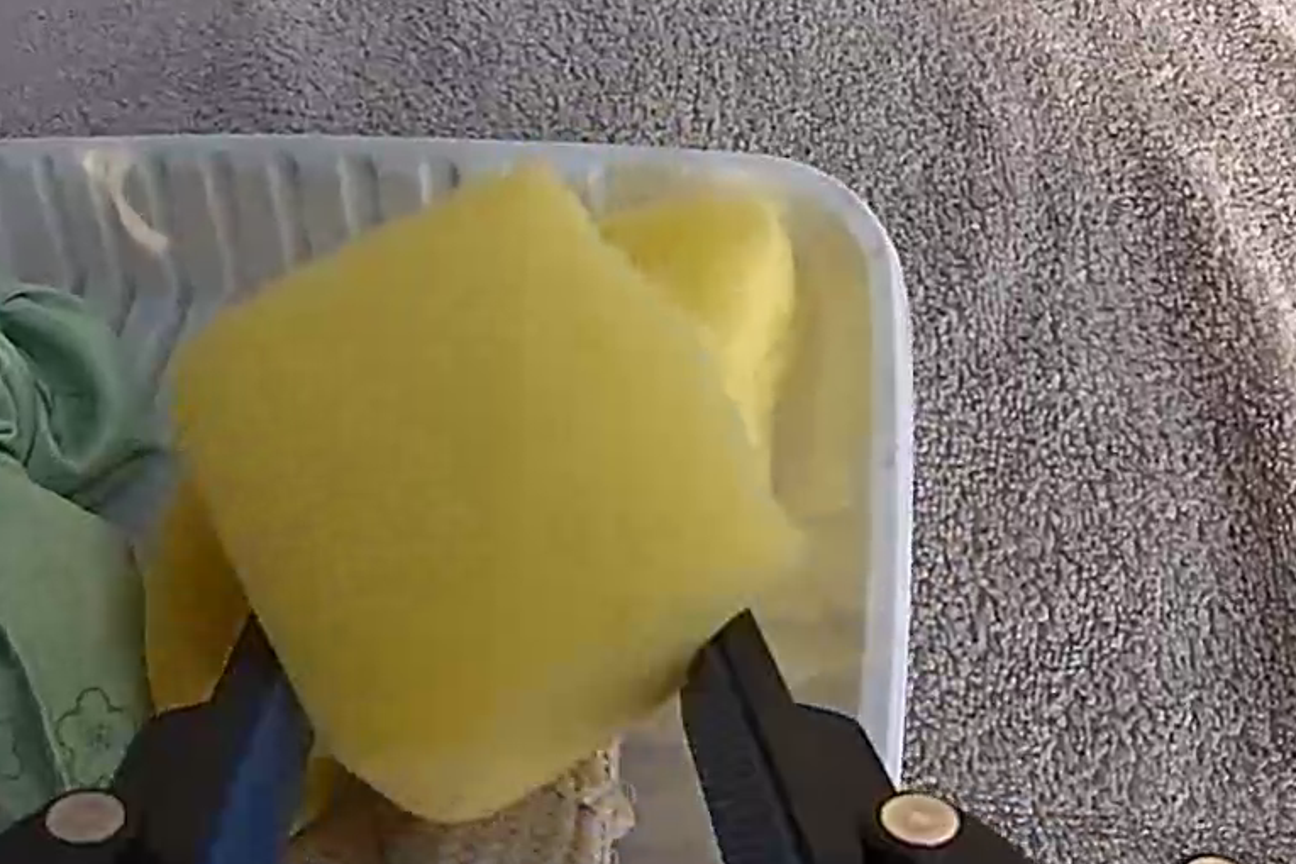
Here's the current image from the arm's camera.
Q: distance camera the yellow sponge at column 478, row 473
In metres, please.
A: That's 0.109m.
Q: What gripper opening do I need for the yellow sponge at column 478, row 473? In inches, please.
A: 2.2in wide.
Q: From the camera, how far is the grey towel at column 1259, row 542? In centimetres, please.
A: The grey towel at column 1259, row 542 sits about 14.8cm away.
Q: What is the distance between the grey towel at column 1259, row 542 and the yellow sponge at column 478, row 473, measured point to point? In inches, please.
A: Around 5.8in, point to point.
